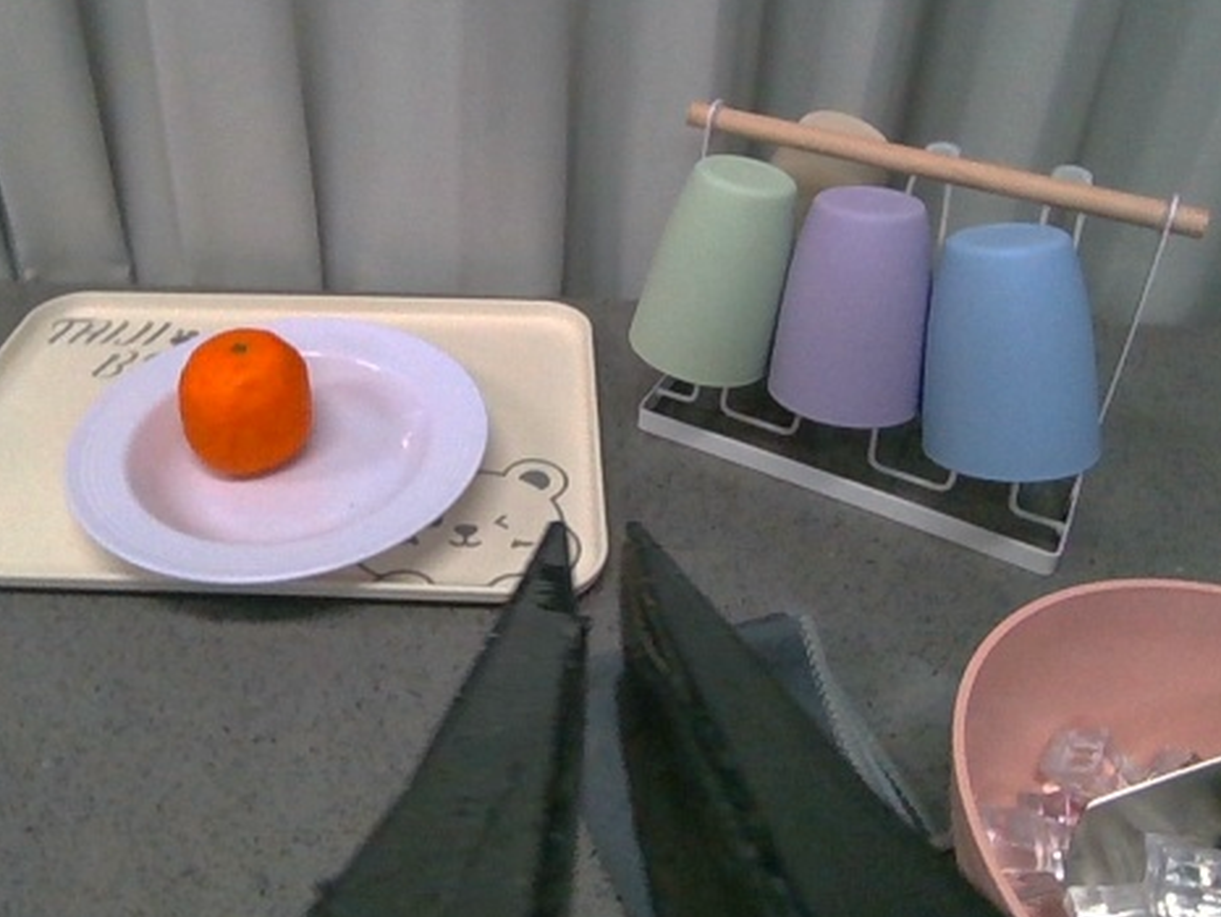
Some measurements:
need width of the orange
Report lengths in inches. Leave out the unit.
2.7
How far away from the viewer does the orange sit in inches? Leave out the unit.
21.3
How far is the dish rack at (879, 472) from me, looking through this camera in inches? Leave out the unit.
22.5
